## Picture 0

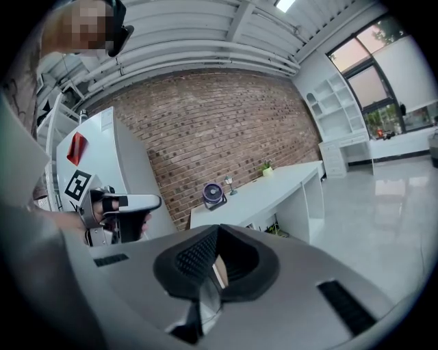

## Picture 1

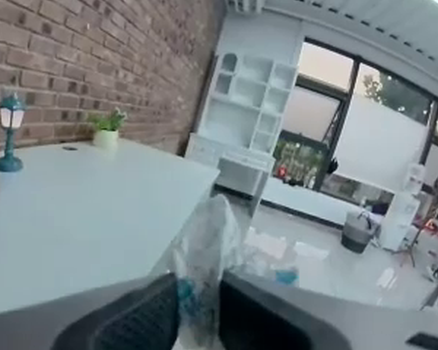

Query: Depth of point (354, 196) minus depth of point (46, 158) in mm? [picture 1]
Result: Depth difference is 2780 millimeters.
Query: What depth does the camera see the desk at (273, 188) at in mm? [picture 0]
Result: Somewhere near 681 millimeters.
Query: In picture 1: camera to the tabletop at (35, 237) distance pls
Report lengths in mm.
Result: Approximately 278 millimeters.
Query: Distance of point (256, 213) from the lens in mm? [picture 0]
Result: Maybe 491 millimeters.
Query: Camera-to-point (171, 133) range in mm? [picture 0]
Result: Roughly 977 millimeters.
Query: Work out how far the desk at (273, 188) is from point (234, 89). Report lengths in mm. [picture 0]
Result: Just about 1451 millimeters.
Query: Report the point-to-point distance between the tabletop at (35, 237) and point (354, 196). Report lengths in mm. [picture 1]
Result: They're about 3960 millimeters apart.
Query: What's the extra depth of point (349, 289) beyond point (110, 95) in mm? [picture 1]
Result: Point (349, 289) is farther by 742 millimeters.
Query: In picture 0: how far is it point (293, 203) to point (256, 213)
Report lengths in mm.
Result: I'd say 590 millimeters.
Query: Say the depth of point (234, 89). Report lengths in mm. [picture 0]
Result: 1245 millimeters or so.
